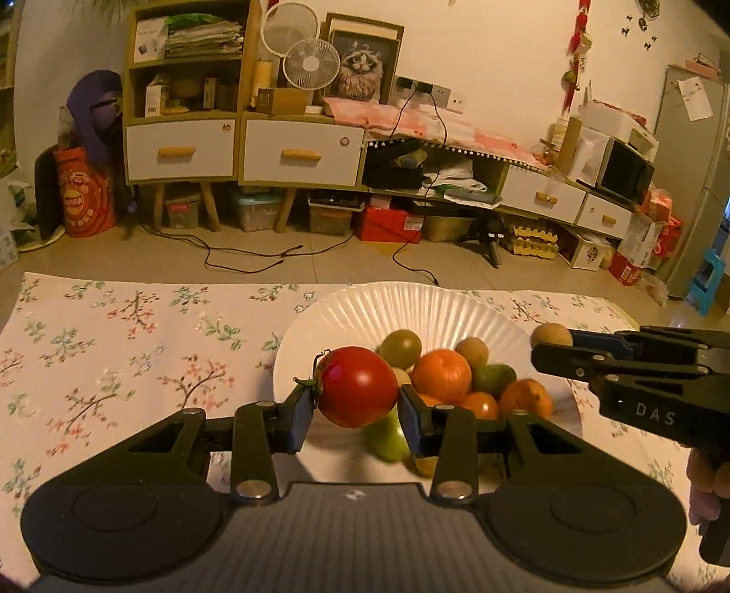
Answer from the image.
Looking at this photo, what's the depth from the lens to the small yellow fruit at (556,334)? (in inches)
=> Around 7.0 in
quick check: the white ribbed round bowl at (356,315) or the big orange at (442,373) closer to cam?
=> The big orange
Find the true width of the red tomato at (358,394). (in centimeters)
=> Around 3.3 cm
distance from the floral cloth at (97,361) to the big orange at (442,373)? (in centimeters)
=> Around 25.5 cm
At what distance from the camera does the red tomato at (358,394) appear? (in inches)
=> Around 5.4 in
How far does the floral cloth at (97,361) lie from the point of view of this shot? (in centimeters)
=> Around 20.5 cm
